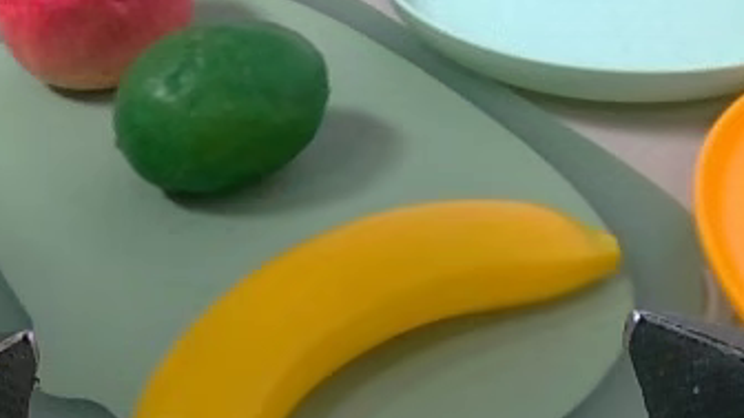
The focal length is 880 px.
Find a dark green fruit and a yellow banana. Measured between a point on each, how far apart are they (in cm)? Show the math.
Dark green fruit: pixel (220, 105), depth: about 26.5 cm
Yellow banana: pixel (386, 273), depth: about 22.7 cm
Gap in the image plane: about 6.8 cm
Depth gap = 26.5 - 22.7 = 3.8 cm
Distance = sqrt(gap in the image plane^2 + depth gap^2) = sqrt(6.8^2 + 3.8^2) = 7.8 cm
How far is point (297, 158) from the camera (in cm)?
30.7
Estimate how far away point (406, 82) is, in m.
0.330
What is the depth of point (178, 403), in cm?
20.4
